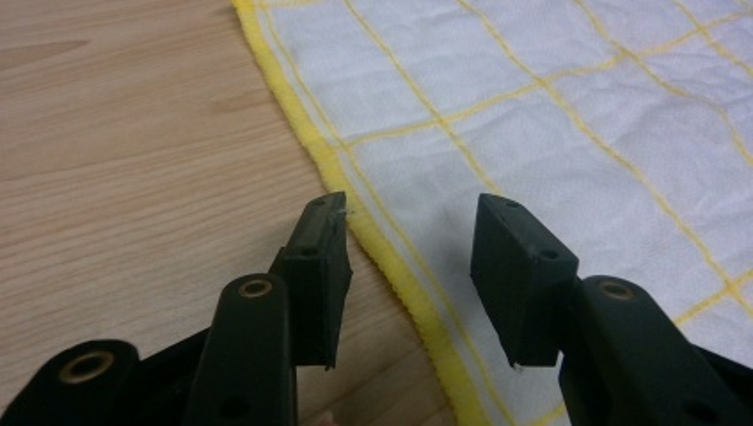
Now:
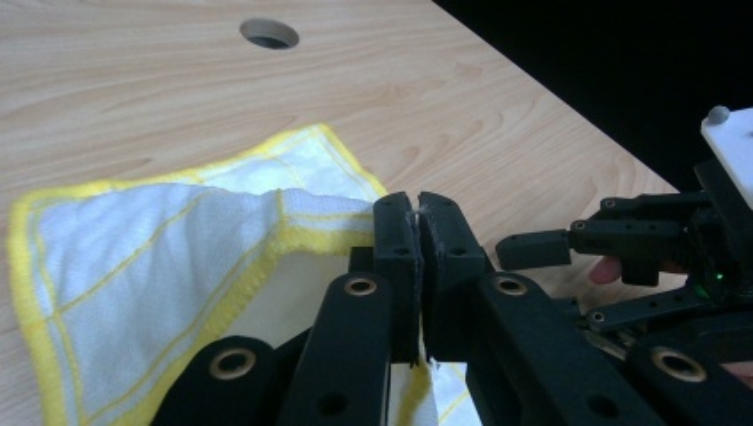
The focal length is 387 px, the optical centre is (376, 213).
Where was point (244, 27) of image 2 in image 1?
out of view
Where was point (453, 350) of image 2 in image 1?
on the gripper
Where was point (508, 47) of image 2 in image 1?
out of view
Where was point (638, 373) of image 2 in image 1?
on the gripper
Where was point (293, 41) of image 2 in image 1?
out of view
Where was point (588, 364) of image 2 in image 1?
on the gripper
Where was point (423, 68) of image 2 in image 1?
out of view
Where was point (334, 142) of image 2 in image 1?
out of view
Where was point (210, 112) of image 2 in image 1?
out of view
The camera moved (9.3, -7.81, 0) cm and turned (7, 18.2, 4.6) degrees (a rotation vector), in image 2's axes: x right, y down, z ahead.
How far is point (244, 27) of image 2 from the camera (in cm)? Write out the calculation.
Match in image 1: out of view, so can't triangulate
Depth by eye ≈ 33.4 cm
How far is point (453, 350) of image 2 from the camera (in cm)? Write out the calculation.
Match in image 1: it moves with the camera, so can't triangulate
Depth by eye ≈ 8.3 cm
